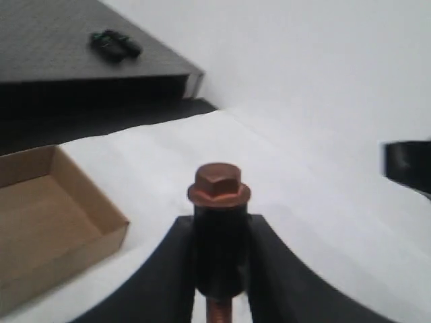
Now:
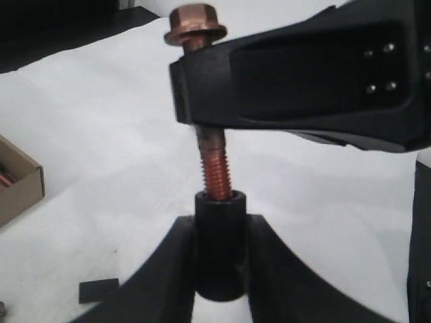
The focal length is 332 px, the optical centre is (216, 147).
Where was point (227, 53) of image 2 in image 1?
moved
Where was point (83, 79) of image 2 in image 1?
[155, 152]
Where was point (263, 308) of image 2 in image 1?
on the gripper
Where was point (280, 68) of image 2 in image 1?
moved
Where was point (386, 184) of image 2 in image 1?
out of view
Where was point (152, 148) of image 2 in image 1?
hidden
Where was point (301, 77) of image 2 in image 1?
moved
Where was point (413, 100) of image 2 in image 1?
moved
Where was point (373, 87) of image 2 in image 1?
out of view
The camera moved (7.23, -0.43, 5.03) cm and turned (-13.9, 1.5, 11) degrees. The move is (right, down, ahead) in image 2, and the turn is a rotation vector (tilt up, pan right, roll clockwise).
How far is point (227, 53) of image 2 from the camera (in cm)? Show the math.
Match in image 1: it moved, so can't triangulate
Depth by eye ≈ 9.6 cm
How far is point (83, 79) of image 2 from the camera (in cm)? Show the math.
Match in image 1: (155, 152)
Lens distortion: small
Without the rotation = (155, 152) rotated by (13.9, -1.5, -11) degrees = (139, 83)
Shift in x = 139 - 83 = 56 px
Pixels from centre = 139 - 216 = -77 px
Depth = (focal length · move right - pixels from centre · move ahead) / shift = (332 · 7.23 - (-77) · 5.03) / 56 = (2400.36 - (-387.31)) / 56 = 2787.67 / 56 = 49.8 cm
